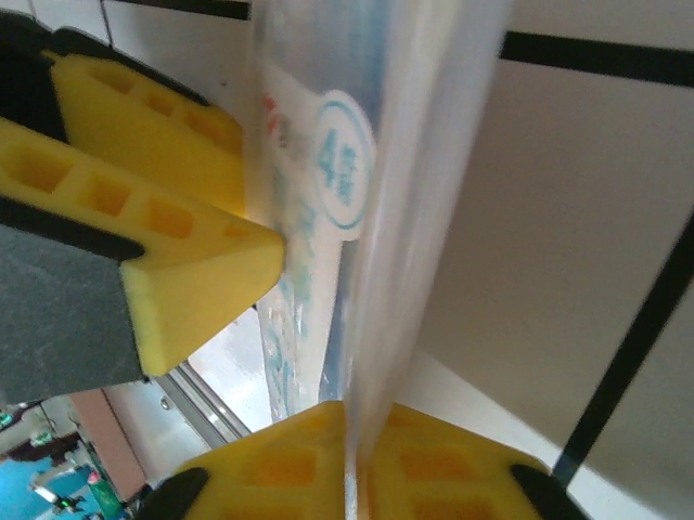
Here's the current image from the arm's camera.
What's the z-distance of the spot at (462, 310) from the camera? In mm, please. I'd estimate 89 millimeters.
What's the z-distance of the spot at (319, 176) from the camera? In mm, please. I'd estimate 91 millimeters.
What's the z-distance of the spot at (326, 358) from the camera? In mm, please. I'd estimate 108 millimeters.
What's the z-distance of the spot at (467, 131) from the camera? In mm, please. I'd estimate 73 millimeters.
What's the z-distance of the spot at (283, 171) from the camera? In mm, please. I'd estimate 102 millimeters.
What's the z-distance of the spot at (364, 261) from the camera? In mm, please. I'd estimate 86 millimeters.
